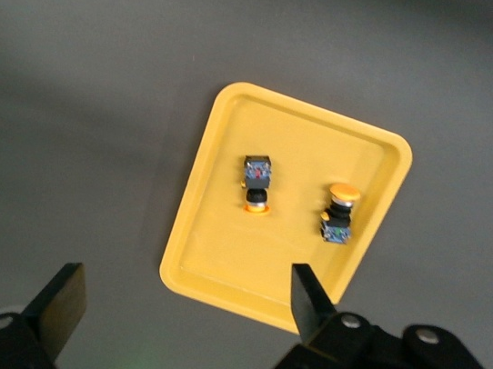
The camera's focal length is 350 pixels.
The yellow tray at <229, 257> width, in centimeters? 26.5 centimeters
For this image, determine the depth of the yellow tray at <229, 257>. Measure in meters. 0.548 meters
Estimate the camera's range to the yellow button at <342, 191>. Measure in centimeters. 47.1 centimeters
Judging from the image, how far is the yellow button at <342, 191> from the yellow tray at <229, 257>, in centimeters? 19.9 centimeters
